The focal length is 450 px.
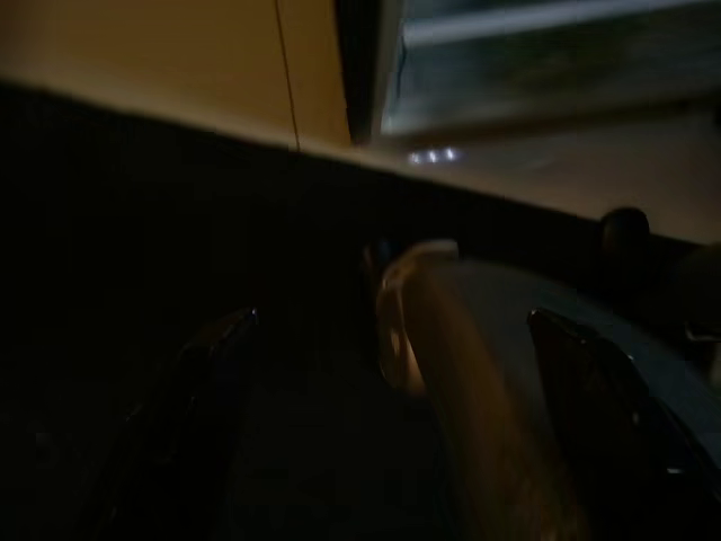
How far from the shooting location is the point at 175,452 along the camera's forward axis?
6.7cm

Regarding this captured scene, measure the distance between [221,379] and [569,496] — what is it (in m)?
0.072

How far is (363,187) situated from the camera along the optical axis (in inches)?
24.05

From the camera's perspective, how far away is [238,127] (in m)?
0.610

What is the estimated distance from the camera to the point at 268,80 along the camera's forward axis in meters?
0.607

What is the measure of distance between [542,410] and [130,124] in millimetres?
665

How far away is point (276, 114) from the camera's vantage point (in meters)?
0.609

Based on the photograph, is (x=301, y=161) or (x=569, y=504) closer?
(x=569, y=504)

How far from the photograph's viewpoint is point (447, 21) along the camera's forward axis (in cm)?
36.2

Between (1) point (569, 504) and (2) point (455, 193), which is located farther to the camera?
(2) point (455, 193)

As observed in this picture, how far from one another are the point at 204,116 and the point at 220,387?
0.605 m

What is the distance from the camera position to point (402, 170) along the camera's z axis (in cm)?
61.5

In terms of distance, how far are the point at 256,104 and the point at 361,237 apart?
232mm

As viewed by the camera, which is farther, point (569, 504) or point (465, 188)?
point (465, 188)

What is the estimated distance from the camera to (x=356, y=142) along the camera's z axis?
0.609 m

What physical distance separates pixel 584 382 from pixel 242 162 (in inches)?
23.35

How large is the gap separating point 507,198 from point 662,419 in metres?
0.586

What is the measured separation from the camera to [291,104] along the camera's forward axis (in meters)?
0.608

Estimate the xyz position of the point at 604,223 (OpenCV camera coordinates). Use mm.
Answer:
(343, -67, 629)

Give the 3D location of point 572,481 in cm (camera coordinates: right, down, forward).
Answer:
(4.1, 4.1, 8.7)

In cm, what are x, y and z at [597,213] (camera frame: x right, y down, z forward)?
(33.4, -8.2, 63.1)
